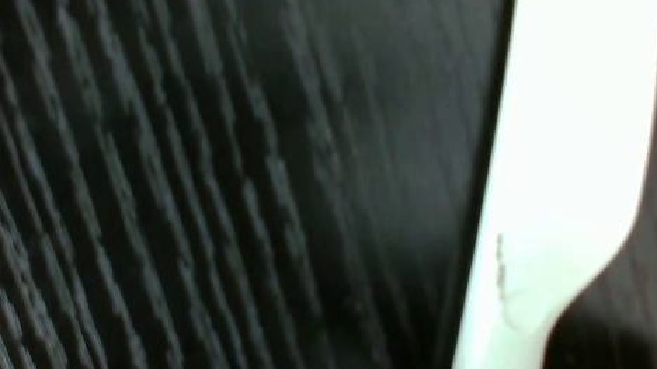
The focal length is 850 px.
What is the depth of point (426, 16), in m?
0.111
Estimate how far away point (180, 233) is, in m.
0.112
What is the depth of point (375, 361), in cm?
12.0
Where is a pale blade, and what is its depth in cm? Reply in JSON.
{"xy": [563, 153], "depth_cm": 11.6}
